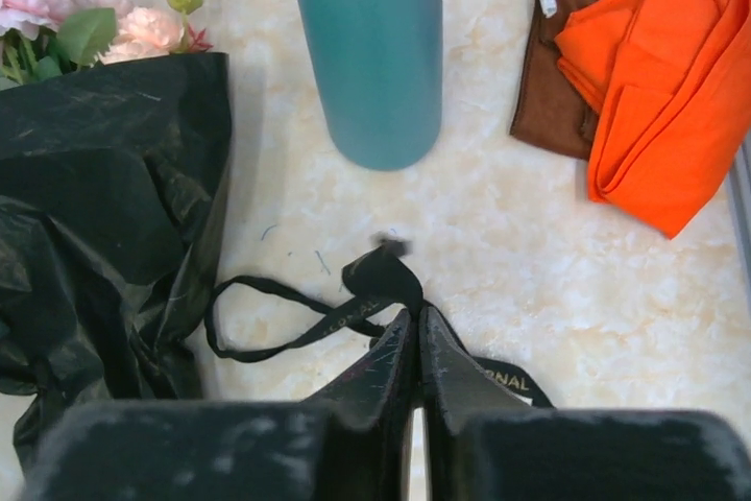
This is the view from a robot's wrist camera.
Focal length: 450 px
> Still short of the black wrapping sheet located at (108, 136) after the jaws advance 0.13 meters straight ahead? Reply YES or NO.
YES.
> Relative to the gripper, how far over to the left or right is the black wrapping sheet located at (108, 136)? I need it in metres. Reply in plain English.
0.219 meters to the left or so.
